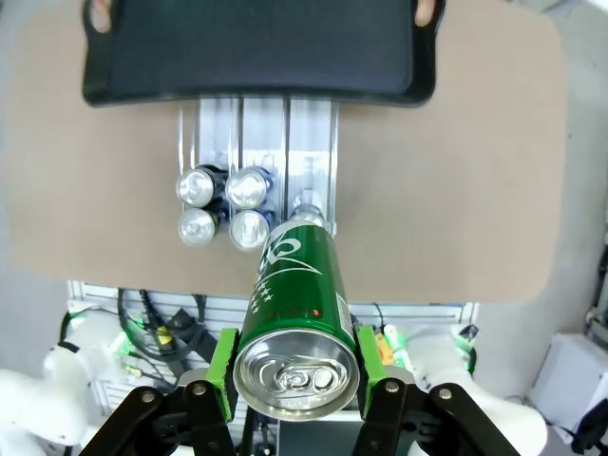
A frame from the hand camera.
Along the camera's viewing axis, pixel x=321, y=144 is 54.1 cm out.
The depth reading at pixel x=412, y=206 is 56.8 cm.
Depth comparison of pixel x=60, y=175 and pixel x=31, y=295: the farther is pixel x=31, y=295.
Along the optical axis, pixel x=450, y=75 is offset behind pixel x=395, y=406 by 42.8 cm.
